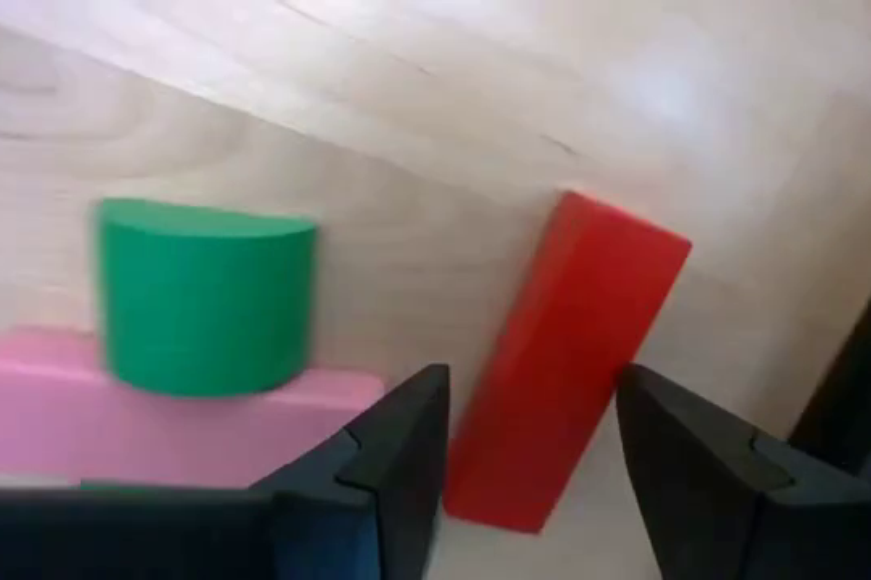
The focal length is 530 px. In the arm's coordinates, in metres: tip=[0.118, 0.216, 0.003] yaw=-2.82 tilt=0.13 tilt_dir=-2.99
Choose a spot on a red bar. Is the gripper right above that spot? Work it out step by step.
Red bar: pixel (565, 355)
Spot straight below the gripper: (532, 372)
Error right in the picture ≈ 0.008 m
Error up in the picture ≈ 0.004 m
Picture right, in the arm's axes = (cos(yaw), sin(yaw)) = (cos(-2.82), sin(-2.82)) = (-0.949, -0.316)
Picture up, in the arm's axes = (-sin(yaw), cos(yaw)) = (0.316, -0.949)
Move = error right * picture right + error up * picture up = 0.008 * (-0.949, -0.316) + 0.004 * (0.316, -0.949) = (-0.006, -0.006) m
New position = tip + move = (0.118, 0.216) + (-0.006, -0.006) = (0.112, 0.210) m
Distance to move = sqrt((-0.006)^2 + (-0.006)^2) = 0.008 m
Lined up (within 0.02 m)? 0.008 < 0.02, so yes
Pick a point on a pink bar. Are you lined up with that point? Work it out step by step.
Pink bar: pixel (142, 422)
Spot straight below the gripper: (532, 372)
Error right in the picture ≈ -0.080 m
Error up in the picture ≈ -0.006 m
Picture right, in the arm's axes = (cos(yaw), sin(yaw)) = (cos(-2.82), sin(-2.82)) = (-0.949, -0.316)
Picture up, in the arm's axes = (-sin(yaw), cos(yaw)) = (0.316, -0.949)
Move = error right * picture right + error up * picture up = -0.080 * (-0.949, -0.316) + (-0.006) * (0.316, -0.949) = (0.074, 0.031) m
New position = tip + move = (0.118, 0.216) + (0.074, 0.031) = (0.192, 0.247) m
Distance to move = sqrt(0.074^2 + 0.031^2) = 0.080 m
Lined up (within 0.02 m)? 0.080 >= 0.02, so no
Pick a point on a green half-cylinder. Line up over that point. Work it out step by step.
Green half-cylinder: pixel (207, 297)
Spot straight below the gripper: (532, 372)
Error right in the picture ≈ -0.061 m
Error up in the picture ≈ 0.021 m
Picture right, in the arm's axes = (cos(yaw), sin(yaw)) = (cos(-2.82), sin(-2.82)) = (-0.949, -0.316)
Picture up, in the arm's axes = (-sin(yaw), cos(yaw)) = (0.316, -0.949)
Move = error right * picture right + error up * picture up = -0.061 * (-0.949, -0.316) + 0.021 * (0.316, -0.949) = (0.065, -0.001) m
New position = tip + move = (0.118, 0.216) + (0.065, -0.001) = (0.183, 0.215) m
Distance to move = sqrt(0.065^2 + (-0.001)^2) = 0.065 m
Lined up before the move (within 0.02 m)? 0.065 >= 0.02, so no
